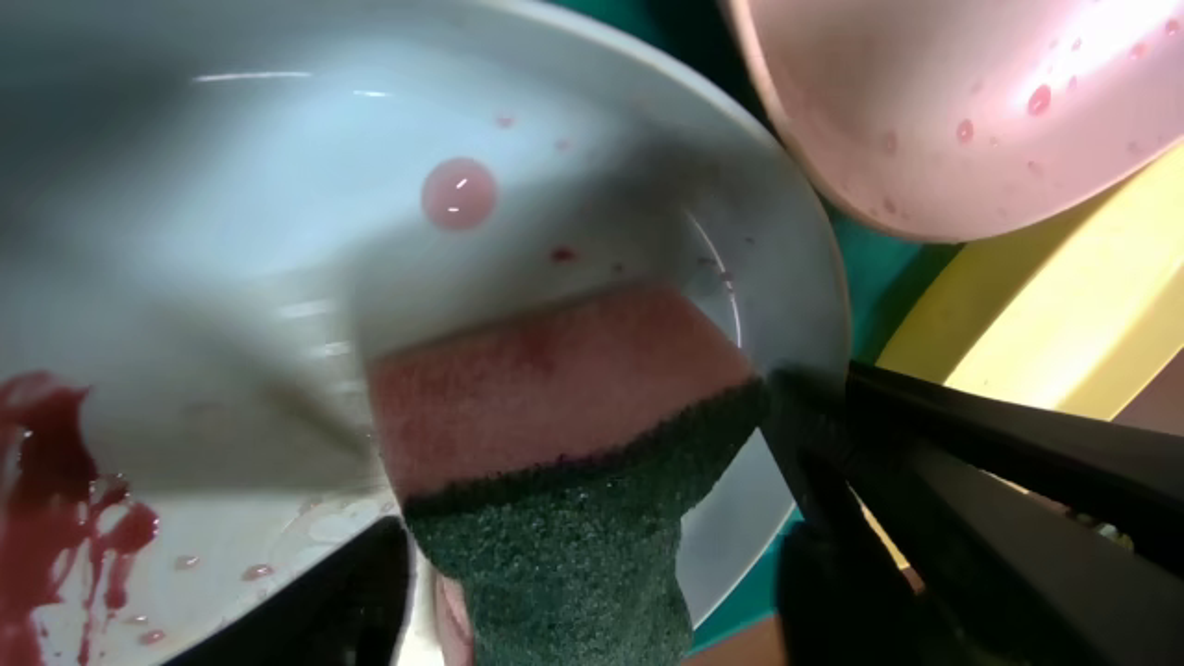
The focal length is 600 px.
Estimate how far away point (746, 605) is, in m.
0.21
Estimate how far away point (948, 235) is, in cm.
11.0
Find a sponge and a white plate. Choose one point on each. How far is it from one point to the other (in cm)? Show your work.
Sponge: at (568, 419), depth ≈ 8.1 cm
White plate: at (232, 128), depth ≈ 6.2 cm
Difference across the image ≈ 4.7 cm
Depth difference = 8.1 - 6.2 = 1.9 cm
Distance = √(difference across the image² + depth difference²) = √(4.7² + 1.9²) = 5.1 cm
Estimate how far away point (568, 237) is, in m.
0.09
